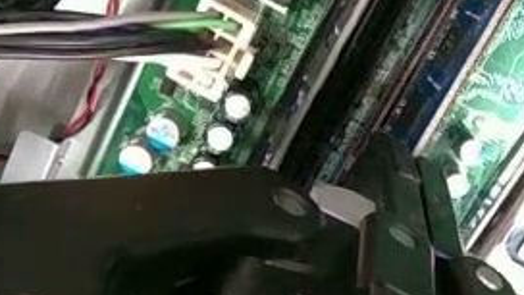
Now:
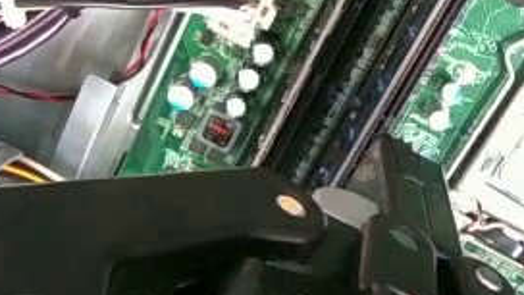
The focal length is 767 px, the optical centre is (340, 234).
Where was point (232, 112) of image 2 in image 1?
hidden
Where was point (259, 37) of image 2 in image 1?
[232, 87]
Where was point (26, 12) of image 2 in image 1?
out of view
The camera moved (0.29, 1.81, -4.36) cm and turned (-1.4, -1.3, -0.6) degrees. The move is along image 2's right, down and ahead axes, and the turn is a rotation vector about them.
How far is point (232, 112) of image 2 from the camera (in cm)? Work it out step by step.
Match in image 1: hidden, so can't triangulate
Estimated depth ≈ 22.4 cm
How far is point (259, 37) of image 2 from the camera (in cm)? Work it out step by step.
Match in image 1: (232, 87)
Lens distortion: small
Without the rotation = (232, 87) rotated by (1.4, 1.3, 0.6) degrees = (251, 67)
Disparity in y = 67 − 37 = 30 px
Pixels from centre = 67 − 234 = -167 px
Depth = (focal length × move down − pixels from centre × move ahead) ÷ disparity = (767 × 1.81 − (-167) × (-4.36)) ÷ 30 = (1388.27 − 728.12) ÷ 30 = 660.15 ÷ 30 = 22.0 cm
